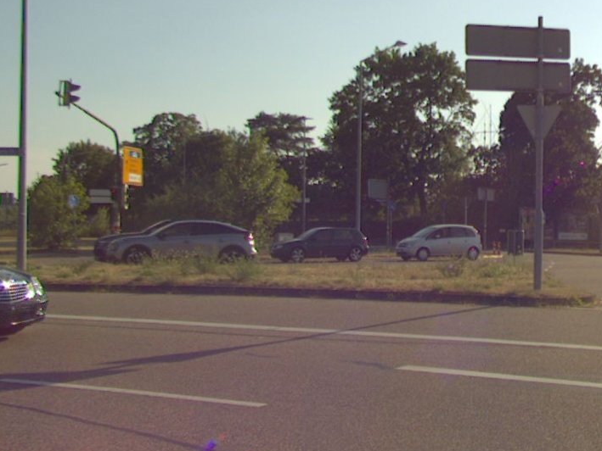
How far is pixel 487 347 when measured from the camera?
34.1 ft

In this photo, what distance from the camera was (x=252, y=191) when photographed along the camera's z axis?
48.5 meters

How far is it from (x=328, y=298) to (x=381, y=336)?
15.0ft

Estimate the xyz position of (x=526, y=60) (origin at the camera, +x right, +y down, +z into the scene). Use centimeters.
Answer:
(410, -294, 1503)

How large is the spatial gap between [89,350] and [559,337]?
5.95 m

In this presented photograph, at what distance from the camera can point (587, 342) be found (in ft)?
34.4

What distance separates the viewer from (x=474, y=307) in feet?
47.8

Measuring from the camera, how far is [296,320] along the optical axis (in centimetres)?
1359

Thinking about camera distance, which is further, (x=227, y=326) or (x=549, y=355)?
(x=227, y=326)

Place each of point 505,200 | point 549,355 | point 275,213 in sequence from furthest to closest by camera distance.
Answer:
point 505,200, point 275,213, point 549,355

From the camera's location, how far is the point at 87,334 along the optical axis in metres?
12.8

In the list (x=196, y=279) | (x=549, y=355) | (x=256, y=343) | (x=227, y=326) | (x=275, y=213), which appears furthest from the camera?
(x=275, y=213)

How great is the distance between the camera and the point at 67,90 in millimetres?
30526

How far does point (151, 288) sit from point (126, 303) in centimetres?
147

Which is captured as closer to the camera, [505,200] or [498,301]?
[498,301]

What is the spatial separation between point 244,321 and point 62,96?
1902cm

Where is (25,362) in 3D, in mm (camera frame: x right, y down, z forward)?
(-2960, 1478, 10363)

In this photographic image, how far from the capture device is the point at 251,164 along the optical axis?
4797 cm

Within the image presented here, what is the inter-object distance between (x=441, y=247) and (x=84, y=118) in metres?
15.2

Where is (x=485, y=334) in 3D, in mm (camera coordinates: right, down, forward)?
(2504, 1452, 11372)

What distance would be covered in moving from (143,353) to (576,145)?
59.4 meters

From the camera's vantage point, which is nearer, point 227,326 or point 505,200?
point 227,326

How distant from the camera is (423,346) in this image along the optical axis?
10544 millimetres
